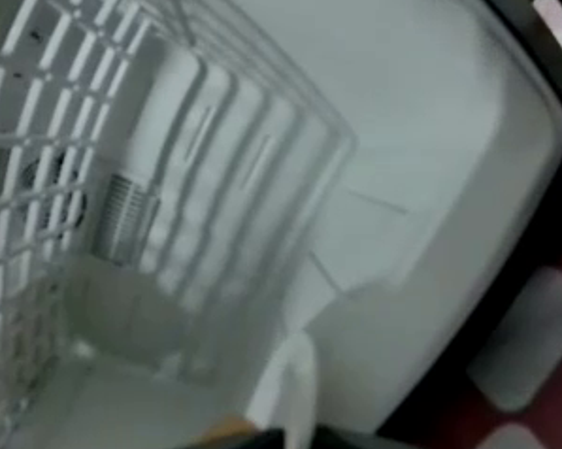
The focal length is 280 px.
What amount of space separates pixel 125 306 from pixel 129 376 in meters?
0.090

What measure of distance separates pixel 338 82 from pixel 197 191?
16.0 centimetres

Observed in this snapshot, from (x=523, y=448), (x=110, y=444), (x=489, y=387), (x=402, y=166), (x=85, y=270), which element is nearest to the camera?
(x=523, y=448)

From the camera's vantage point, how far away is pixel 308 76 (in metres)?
0.196

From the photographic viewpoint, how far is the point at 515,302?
4.51 inches

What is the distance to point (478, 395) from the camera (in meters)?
0.107

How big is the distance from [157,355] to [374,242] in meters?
0.283

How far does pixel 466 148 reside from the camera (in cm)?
12.2

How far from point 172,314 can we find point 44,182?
19.1 cm

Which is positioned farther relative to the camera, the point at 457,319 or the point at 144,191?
the point at 144,191

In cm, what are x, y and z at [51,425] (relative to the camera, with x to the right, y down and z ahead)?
(-22.0, 17.2, 17.9)

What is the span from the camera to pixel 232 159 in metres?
0.271

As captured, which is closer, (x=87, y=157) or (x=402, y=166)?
(x=402, y=166)

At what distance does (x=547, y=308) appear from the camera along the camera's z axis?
0.099m

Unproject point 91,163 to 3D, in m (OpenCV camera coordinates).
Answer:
(-0.151, -0.055, 0.212)

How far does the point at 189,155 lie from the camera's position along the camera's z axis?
26.5 centimetres

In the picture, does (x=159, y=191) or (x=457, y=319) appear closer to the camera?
(x=457, y=319)

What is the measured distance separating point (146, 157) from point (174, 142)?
3.0 centimetres

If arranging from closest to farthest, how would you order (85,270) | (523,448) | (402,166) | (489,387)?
(523,448) < (489,387) < (402,166) < (85,270)

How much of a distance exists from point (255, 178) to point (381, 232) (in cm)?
15.1

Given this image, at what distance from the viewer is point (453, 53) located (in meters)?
0.101

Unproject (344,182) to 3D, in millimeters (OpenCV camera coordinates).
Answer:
(55, -38, 250)

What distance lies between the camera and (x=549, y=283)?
0.104 meters
